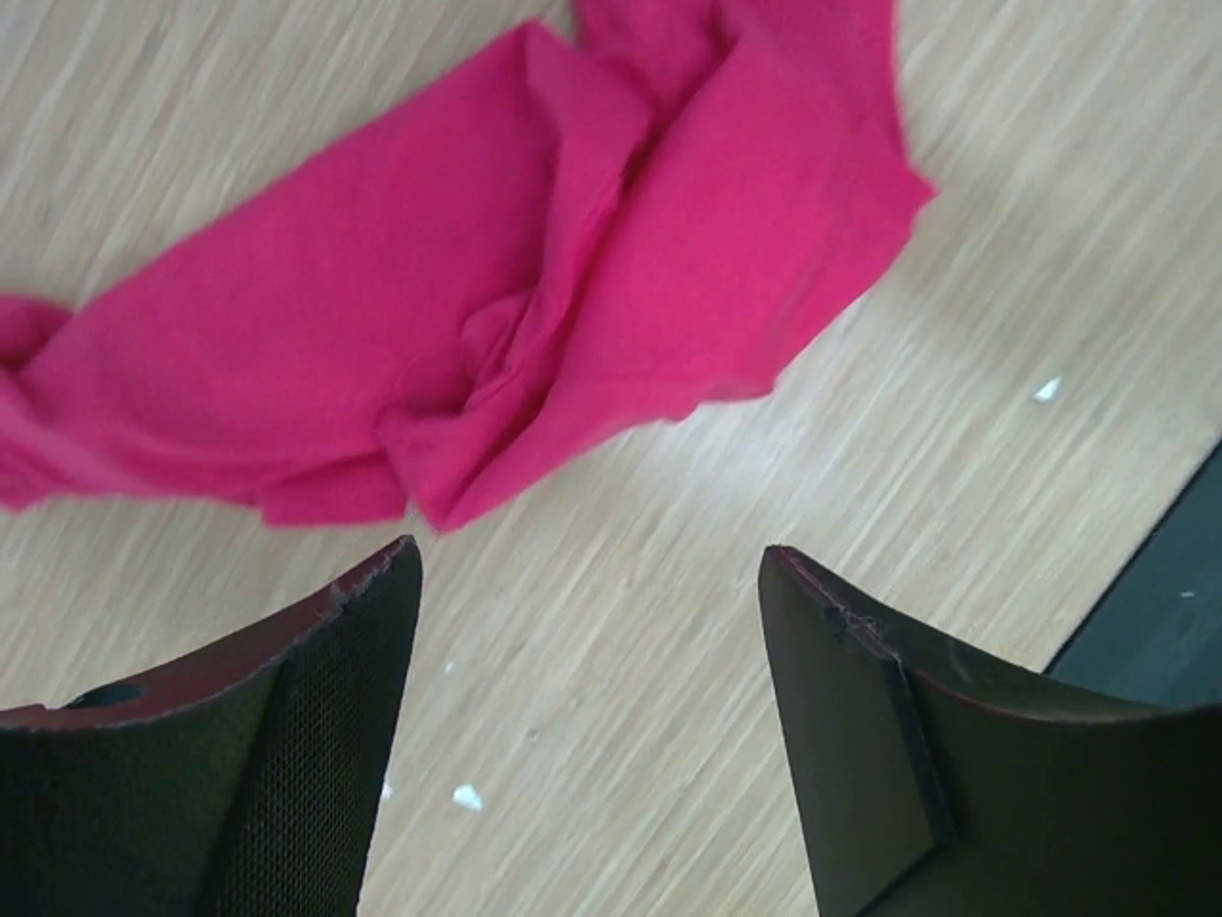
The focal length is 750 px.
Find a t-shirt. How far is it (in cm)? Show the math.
Pixel: (497, 287)
Edges: (387, 113), (543, 475)
Apparent span = sqrt((543 - 387)**2 + (475 - 113)**2) = 394 px
Real span ~ 15.6 cm
Depth = focal length * real span / apparent span = 750 * 15.6 / 394 = 29.7 cm
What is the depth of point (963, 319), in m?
0.350
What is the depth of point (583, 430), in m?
0.284
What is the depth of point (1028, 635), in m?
0.386
